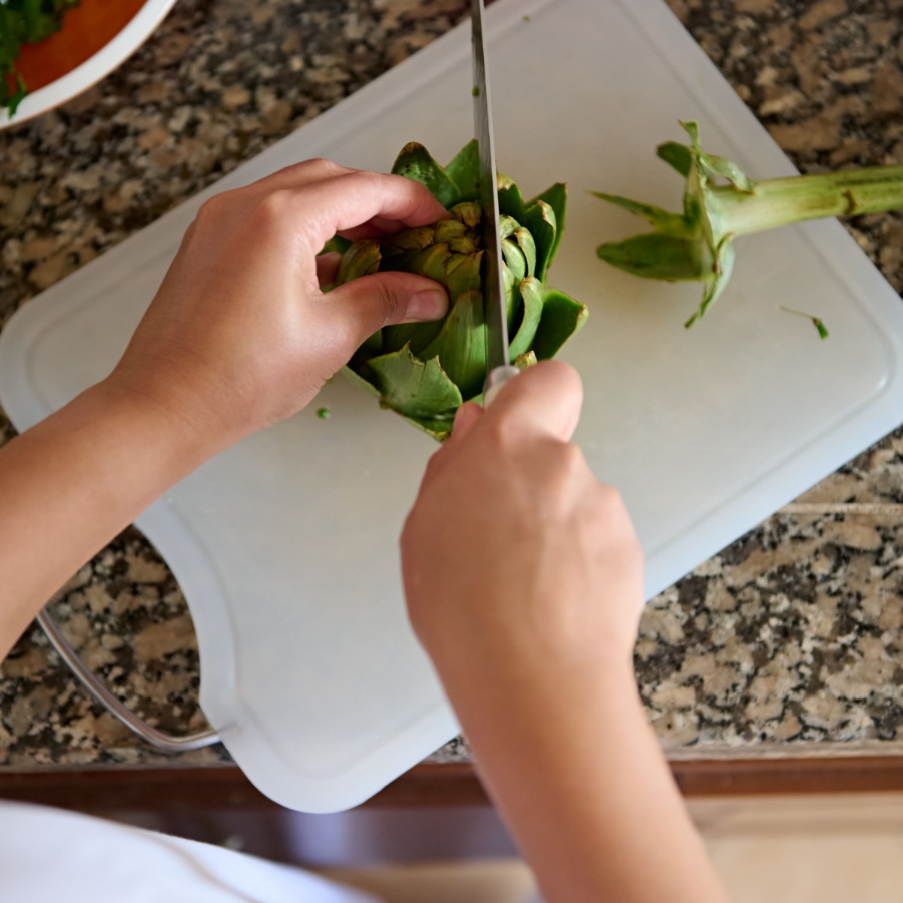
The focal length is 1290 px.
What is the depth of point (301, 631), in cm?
53.9
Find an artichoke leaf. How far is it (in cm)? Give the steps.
Pixel: (655, 257)
Edges: (596, 250), (703, 262)
Span in the image = sqrt((703 - 596)**2 + (262 - 250)**2) = 108 px
True span ~ 4.7 cm
Distance from the camera = focal length * true span / span in the image = 1290 * 4.7 / 108 = 56.1 cm
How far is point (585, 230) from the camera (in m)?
0.571
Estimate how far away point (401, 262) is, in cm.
50.7
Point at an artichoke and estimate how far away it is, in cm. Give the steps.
Pixel: (455, 262)
Edges: (411, 423), (506, 179)
Span in the image = sqrt((506 - 411)**2 + (423 - 179)**2) = 262 px
True span ~ 10.1 cm
Distance from the camera = focal length * true span / span in the image = 1290 * 10.1 / 262 = 49.7 cm
